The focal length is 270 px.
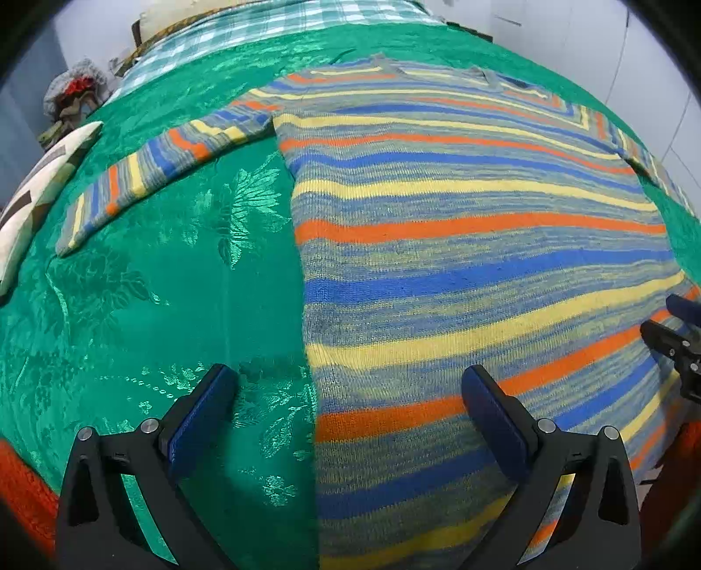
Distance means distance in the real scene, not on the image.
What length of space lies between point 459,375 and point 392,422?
3.1 cm

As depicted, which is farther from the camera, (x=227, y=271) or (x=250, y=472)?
(x=227, y=271)

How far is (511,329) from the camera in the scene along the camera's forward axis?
0.322ft

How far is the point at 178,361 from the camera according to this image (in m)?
0.105

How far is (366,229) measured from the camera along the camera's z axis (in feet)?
0.394

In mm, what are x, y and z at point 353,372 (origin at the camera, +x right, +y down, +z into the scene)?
(3, 31, 94)

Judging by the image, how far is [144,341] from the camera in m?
0.109

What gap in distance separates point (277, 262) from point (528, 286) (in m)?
0.121

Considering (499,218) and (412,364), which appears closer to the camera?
(412,364)

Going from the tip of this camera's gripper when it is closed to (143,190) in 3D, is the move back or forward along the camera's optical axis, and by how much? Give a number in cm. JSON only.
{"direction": "forward", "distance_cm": 2.9}

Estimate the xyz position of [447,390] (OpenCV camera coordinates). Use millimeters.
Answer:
(39, 39, 91)

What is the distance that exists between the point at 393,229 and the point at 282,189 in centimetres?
7.5

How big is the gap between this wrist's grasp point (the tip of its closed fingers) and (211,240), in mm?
96

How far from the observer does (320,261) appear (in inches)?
4.40

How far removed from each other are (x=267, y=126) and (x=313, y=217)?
0.119m

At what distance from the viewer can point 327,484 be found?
0.248 feet

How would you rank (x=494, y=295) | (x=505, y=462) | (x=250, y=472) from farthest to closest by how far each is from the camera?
(x=494, y=295), (x=250, y=472), (x=505, y=462)

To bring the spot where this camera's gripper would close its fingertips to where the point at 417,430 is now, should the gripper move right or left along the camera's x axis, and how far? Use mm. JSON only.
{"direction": "right", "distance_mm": 27}

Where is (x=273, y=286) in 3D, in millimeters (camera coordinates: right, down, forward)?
(-33, 0, 121)

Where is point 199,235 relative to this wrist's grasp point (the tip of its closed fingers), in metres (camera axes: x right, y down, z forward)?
(-0.085, -0.064, 0.009)

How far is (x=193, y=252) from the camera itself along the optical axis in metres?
0.134

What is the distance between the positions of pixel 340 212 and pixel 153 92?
70.1 cm

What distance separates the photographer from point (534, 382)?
0.088 meters

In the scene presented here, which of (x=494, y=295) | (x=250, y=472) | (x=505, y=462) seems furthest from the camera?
(x=494, y=295)

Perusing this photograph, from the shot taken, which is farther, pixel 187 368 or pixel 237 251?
pixel 237 251

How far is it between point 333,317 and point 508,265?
0.280 feet

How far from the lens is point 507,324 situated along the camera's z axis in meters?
0.099
